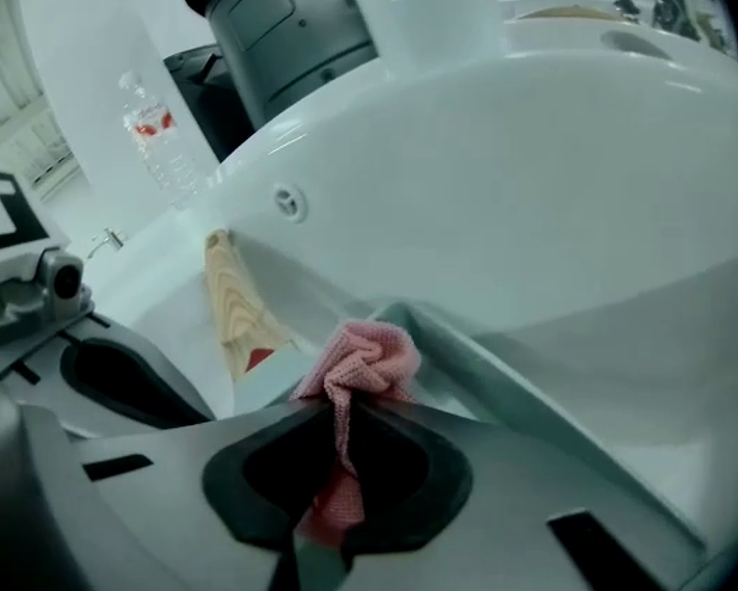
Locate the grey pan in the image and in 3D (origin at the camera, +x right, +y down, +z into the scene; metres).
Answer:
(512, 393), at (0.061, 0.041, 0.078)

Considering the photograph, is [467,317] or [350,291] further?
[350,291]

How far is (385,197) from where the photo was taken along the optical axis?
8.4 centimetres

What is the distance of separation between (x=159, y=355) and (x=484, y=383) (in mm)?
190

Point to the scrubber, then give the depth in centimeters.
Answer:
[359, 364], 10.2 centimeters

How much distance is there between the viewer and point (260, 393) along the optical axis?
0.094m

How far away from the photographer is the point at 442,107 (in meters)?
0.052

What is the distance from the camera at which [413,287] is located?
0.105 metres

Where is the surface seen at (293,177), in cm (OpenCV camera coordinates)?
(-4.1, -6.6, 10.3)

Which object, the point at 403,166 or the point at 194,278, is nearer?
the point at 403,166

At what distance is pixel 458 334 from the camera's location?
3.64 inches

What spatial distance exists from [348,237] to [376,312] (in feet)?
0.139

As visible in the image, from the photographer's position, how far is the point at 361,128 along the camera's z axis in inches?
2.74

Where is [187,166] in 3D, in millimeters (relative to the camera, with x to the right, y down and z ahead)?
(-251, -182, 202)

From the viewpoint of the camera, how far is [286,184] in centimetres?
10.9

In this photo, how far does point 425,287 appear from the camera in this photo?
10.1cm

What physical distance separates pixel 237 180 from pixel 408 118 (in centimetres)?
13.8

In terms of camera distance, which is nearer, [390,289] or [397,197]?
[397,197]

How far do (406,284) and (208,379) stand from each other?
7.52 inches
